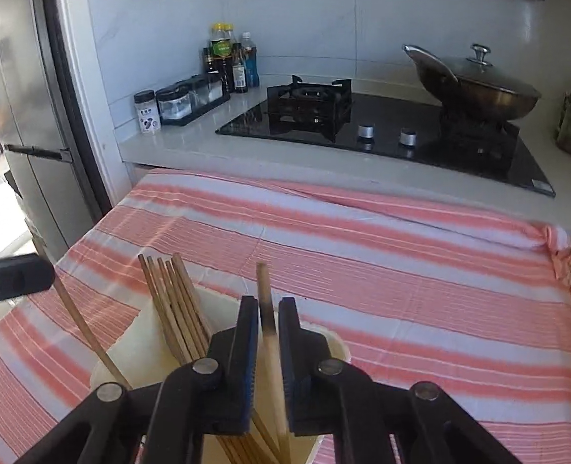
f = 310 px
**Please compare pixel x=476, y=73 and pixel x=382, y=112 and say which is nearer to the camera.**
pixel x=476, y=73

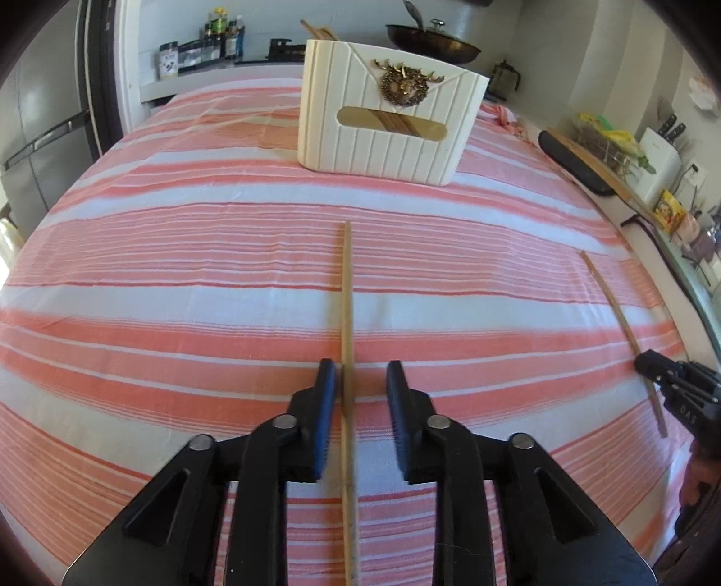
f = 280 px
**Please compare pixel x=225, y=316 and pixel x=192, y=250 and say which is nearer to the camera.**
pixel x=225, y=316

